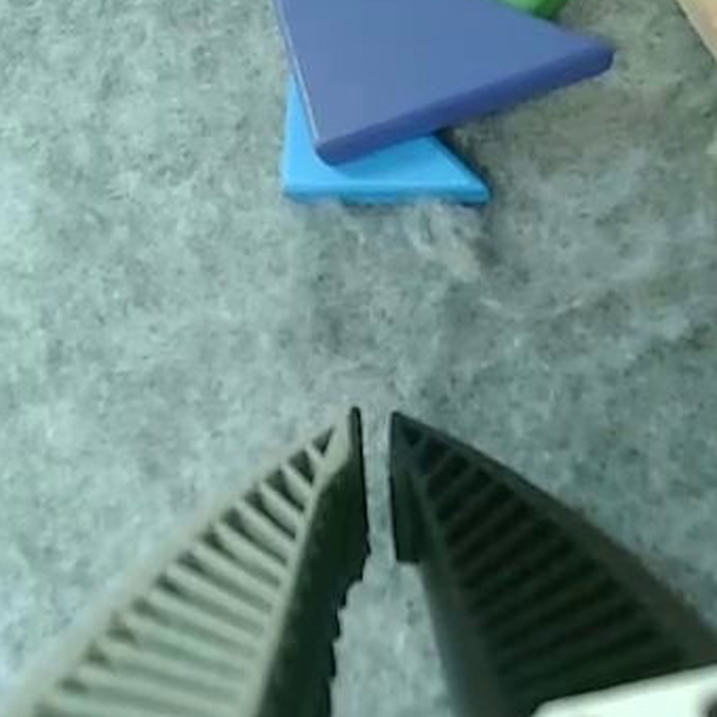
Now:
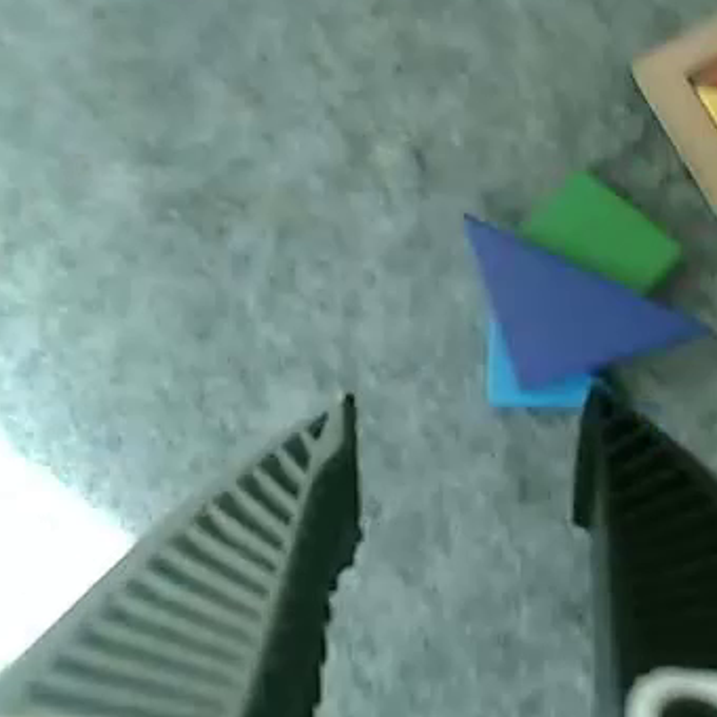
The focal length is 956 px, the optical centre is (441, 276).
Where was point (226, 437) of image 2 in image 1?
out of view
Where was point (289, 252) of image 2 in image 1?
[33, 6]
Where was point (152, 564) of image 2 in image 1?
on the gripper
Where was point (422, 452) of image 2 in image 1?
[191, 279]
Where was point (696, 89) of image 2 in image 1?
out of view
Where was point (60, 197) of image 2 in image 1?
out of view
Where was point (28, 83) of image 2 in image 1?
out of view
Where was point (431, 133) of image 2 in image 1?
out of view
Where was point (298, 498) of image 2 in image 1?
on the gripper
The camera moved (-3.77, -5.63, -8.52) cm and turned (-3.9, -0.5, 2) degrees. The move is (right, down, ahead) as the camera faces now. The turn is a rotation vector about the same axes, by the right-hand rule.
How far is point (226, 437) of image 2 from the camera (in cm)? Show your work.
In image 1: out of view, so can't triangulate
Estimated depth ~ 26.5 cm
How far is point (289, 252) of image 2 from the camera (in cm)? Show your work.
In image 1: (33, 6)
Lens distortion: small
With the camera's turn undone = (33, 6) rotated by (3.9, 0.5, -2) degrees = (24, -50)
Parallax in y = -50 - 252 = -302 px
Pixels from centre = -50 - 276 = -326 px
Depth = (focal length * move down - pixels from centre * move ahead) / parallax = (956 * (-5.63) - (-326) * (-8.52)) / (-302) = (-5382.28 - 2777.52) / (-302) = -8159.8 / (-302) = 27.0 cm
